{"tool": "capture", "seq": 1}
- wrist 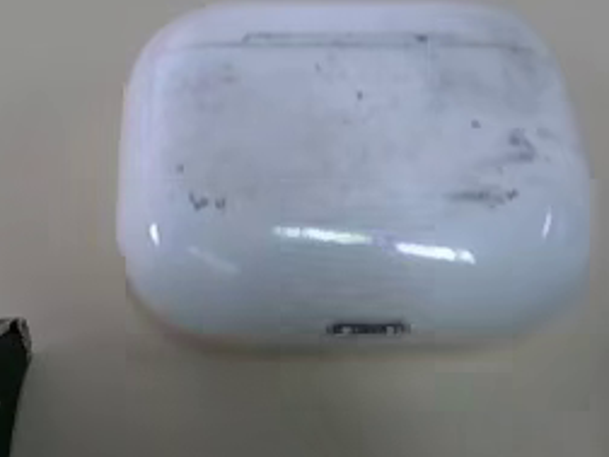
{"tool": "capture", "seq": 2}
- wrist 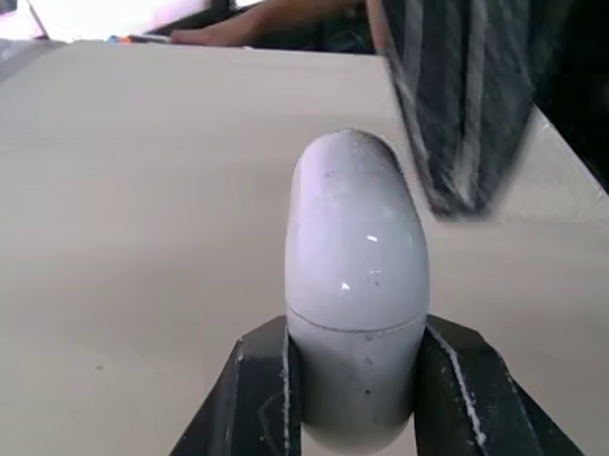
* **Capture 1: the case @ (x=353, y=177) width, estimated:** 4.9 cm
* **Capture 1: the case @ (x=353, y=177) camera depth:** 9.6 cm
